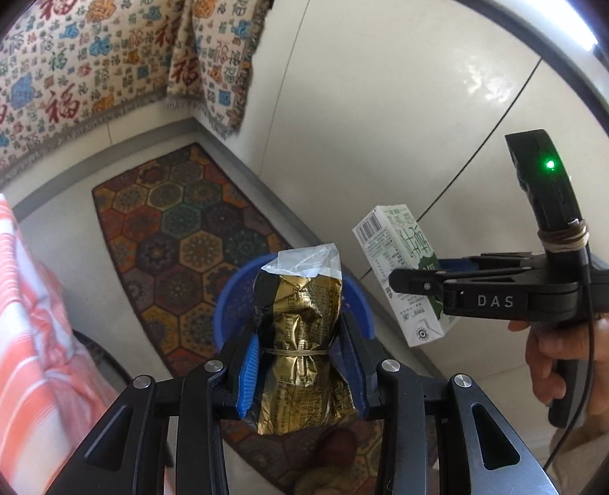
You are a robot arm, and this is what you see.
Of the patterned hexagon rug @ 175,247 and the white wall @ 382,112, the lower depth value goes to the white wall.
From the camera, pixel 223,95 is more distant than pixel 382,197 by 4.9 inches.
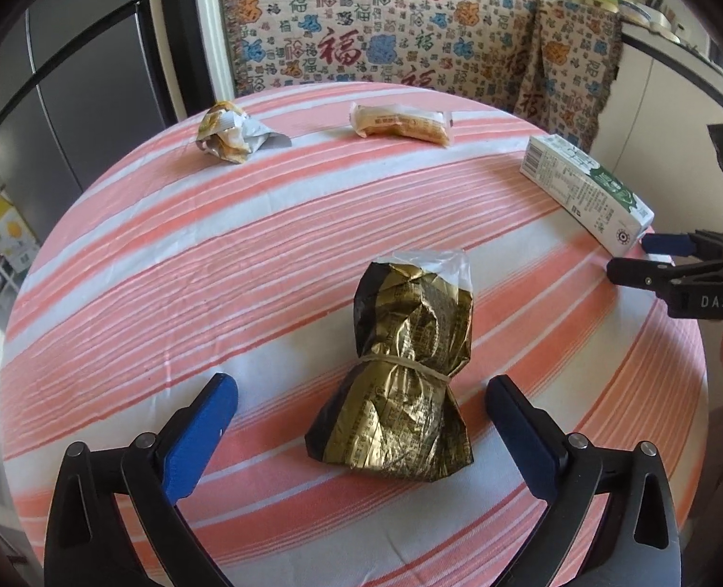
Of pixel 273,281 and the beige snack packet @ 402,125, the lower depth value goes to pixel 273,281.
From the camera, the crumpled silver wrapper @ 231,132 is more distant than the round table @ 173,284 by 1.6 inches.
